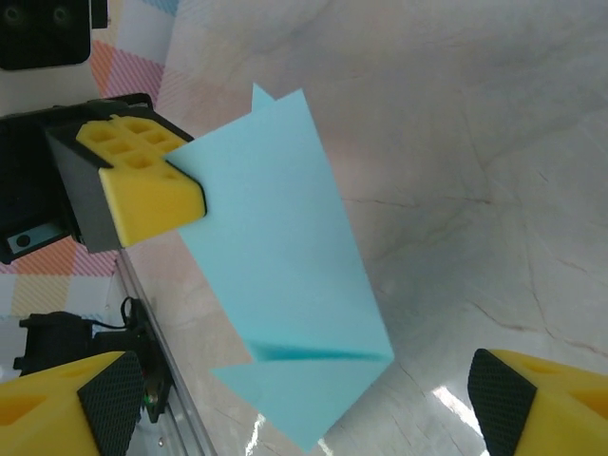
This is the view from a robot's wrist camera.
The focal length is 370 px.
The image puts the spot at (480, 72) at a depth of 17.3 cm.
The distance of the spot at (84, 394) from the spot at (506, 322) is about 15.0 cm.
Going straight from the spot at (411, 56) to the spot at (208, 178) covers 13.8 cm.
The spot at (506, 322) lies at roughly 15.1 cm from the camera.
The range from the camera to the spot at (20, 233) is 17.4 cm.
